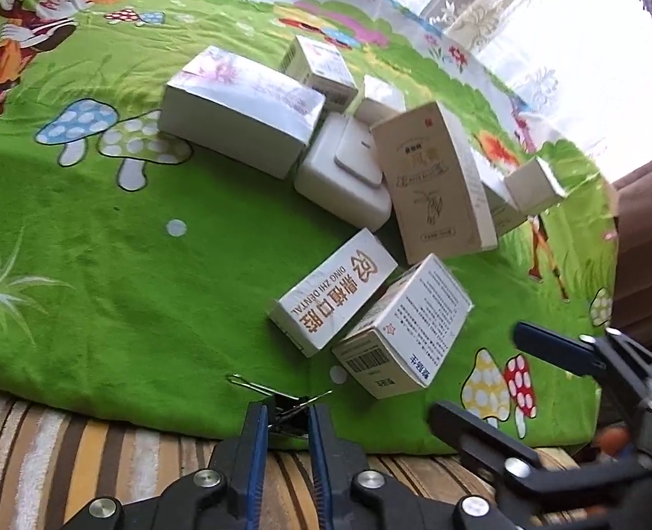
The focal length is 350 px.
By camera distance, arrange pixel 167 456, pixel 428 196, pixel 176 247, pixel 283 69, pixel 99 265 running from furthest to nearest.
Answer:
pixel 283 69, pixel 428 196, pixel 176 247, pixel 99 265, pixel 167 456

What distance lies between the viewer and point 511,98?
0.56 meters

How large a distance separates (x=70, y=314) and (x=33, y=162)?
98mm

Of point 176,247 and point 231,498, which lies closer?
point 231,498

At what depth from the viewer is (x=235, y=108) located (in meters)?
0.17

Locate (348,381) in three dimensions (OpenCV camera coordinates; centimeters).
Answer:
(1.2, 6.0, 17.3)

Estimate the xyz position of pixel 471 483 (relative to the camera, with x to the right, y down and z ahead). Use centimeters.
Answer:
(9.3, 12.6, 16.5)

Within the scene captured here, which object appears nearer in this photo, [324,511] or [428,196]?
[324,511]

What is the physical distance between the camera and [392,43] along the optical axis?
44.3 centimetres

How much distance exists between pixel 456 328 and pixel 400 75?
36.4 cm

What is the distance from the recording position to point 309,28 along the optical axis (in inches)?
14.18

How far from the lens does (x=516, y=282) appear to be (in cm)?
30.7

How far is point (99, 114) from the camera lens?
0.561 feet

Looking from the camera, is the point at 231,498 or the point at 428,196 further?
the point at 428,196

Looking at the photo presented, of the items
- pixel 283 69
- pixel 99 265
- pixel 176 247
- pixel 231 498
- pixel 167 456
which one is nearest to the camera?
pixel 231 498

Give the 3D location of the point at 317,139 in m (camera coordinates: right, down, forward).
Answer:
(-0.004, -0.082, 0.215)

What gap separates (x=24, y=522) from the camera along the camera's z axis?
0.182 ft

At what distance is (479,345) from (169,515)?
0.787ft

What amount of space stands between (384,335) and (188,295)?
9.2 cm

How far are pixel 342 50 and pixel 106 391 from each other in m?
0.41

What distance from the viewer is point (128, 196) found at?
158mm

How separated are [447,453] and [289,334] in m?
0.13

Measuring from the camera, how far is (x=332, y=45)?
35.8 cm
